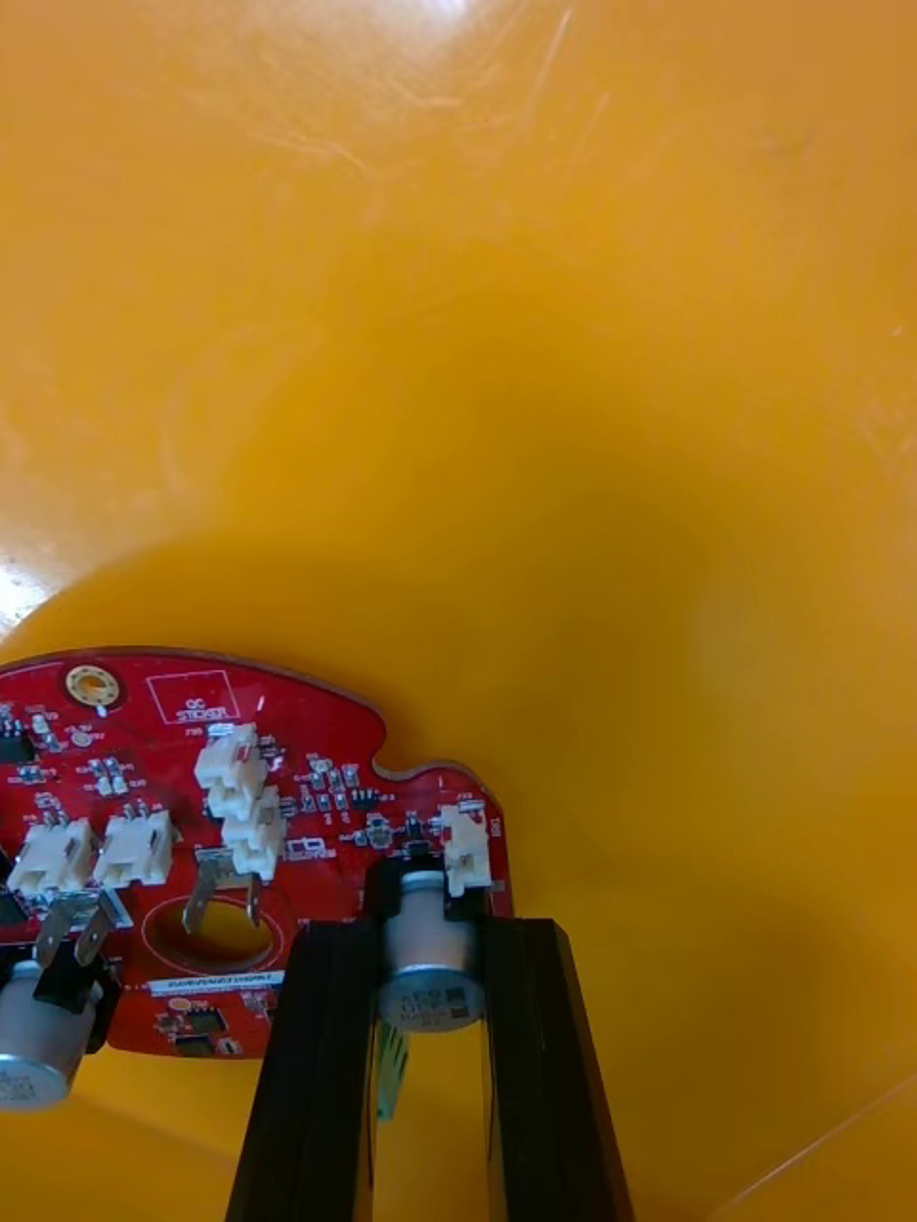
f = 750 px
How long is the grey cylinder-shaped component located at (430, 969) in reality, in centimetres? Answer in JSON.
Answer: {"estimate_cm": 2.0}
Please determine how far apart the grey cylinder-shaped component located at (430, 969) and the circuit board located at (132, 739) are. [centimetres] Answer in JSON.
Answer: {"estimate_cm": 4.6}
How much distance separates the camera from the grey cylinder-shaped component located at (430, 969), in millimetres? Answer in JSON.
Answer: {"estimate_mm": 91}
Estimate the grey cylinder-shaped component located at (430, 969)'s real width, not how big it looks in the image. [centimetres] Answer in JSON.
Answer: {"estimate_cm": 1.1}
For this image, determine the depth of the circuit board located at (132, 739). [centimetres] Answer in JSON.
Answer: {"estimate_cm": 9.2}
